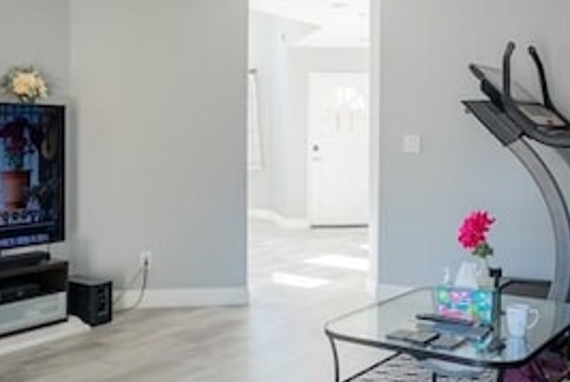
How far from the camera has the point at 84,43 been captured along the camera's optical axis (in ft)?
16.6

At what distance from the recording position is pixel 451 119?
545 cm

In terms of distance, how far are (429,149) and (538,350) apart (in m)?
2.78

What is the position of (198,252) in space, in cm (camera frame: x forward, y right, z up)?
(540, -64, -44)

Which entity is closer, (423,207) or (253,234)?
(423,207)

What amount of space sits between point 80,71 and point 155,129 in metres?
0.67

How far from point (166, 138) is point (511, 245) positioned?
2502 millimetres

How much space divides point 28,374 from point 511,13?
3844 millimetres

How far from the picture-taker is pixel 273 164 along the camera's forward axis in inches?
399

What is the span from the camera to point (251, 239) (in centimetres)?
865

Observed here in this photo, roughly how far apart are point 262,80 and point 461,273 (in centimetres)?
725

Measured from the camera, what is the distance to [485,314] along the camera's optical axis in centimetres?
321

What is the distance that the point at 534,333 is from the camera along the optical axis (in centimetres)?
322

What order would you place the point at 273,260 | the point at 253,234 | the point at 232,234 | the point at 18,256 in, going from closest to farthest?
the point at 18,256, the point at 232,234, the point at 273,260, the point at 253,234

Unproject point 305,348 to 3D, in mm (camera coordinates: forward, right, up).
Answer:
(4480, 106, -918)

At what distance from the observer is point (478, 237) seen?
10.9 feet

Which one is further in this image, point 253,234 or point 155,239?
point 253,234

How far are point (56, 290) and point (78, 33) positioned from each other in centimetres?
179

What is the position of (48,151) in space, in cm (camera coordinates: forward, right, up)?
(468, -154, 26)

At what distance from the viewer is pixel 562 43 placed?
502 cm

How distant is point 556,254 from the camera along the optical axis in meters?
4.80

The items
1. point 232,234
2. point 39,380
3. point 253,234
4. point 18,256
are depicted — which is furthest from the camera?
point 253,234
